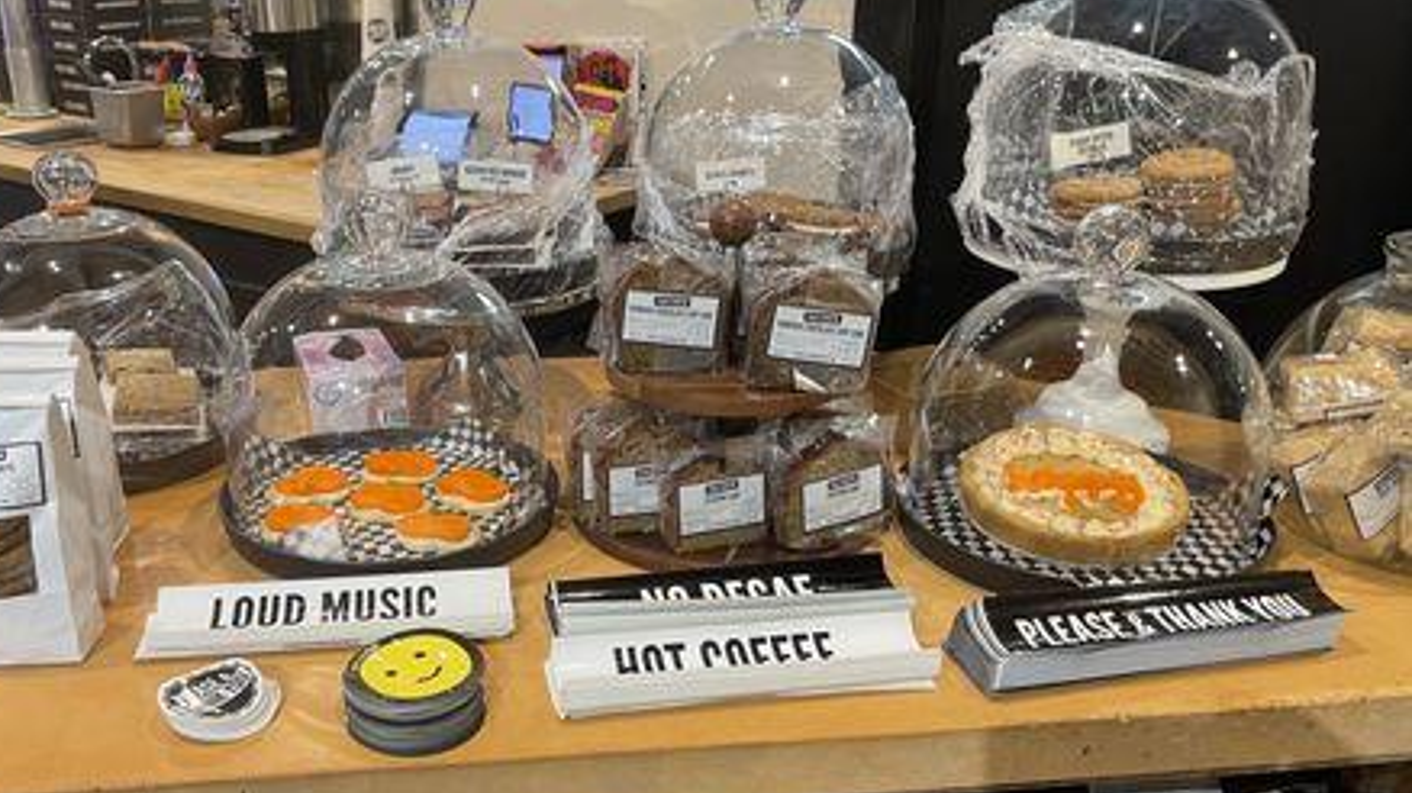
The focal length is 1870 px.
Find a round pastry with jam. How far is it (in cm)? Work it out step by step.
Pixel: (1071, 494)
Edge pixels: (959, 472), (1187, 520)
Span in the image = √((1187 − 959)² + (520 − 472)²) = 233 px
Actual span ≈ 17.3 cm
Distance from the camera = focal length × actual span / span in the image = 1870 × 17.3 / 233 = 138.8 cm
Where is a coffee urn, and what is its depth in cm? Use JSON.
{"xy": [278, 17], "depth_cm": 291.4}
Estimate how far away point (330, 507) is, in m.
1.42
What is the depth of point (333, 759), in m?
1.18
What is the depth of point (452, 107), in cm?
216.5
